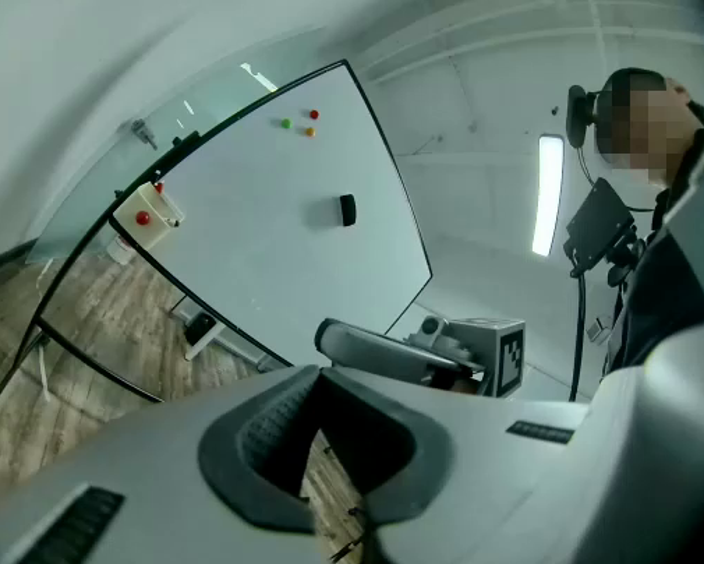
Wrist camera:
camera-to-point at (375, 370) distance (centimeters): 13.7
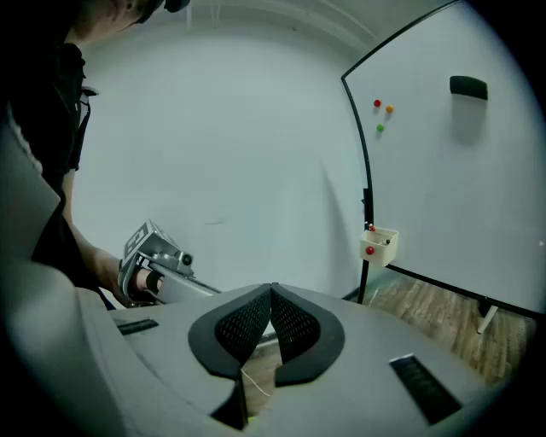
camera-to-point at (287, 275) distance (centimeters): 85.7
